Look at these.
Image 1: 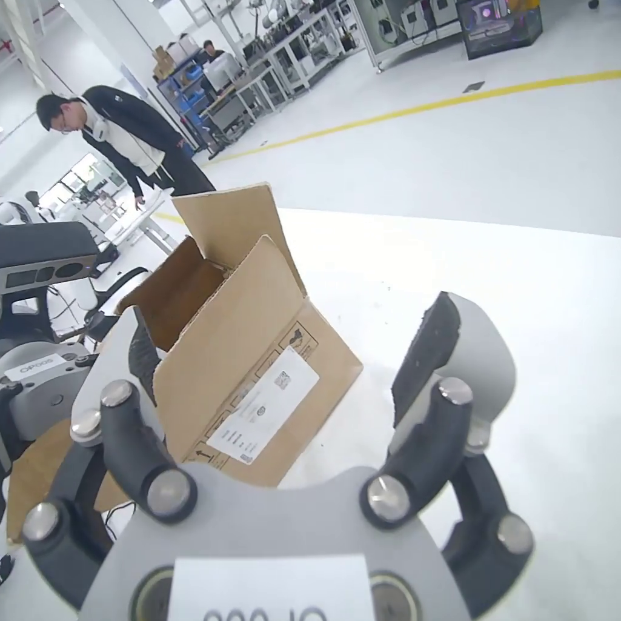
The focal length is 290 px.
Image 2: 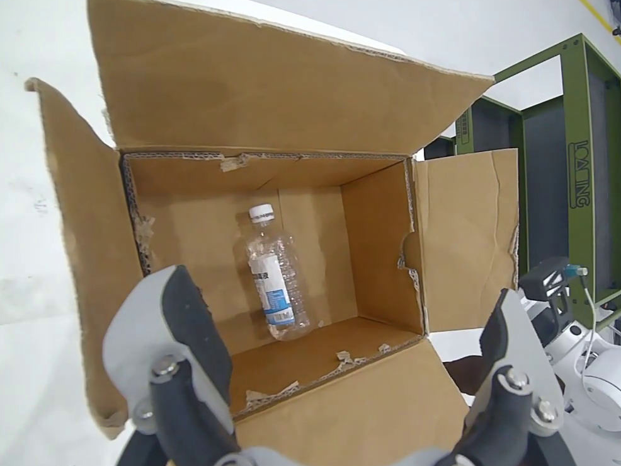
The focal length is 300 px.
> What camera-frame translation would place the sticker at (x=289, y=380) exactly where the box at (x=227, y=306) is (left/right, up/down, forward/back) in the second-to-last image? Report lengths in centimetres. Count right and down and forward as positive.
[-5.6, -8.3, -6.9]
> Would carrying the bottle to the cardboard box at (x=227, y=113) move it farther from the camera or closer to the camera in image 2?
closer
